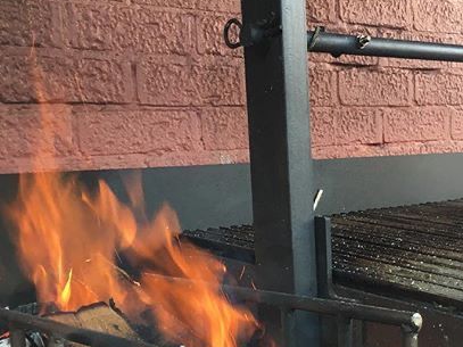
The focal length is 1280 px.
**Question:** Report the longest visible dimension of the red brick @ (129, 29). Use feet. Leave out the unit.
**Answer:** 0.7

**Question:** Quick one: depth of the red brick @ (129, 29) (feet)? Leave out the unit.
**Answer:** 6.7

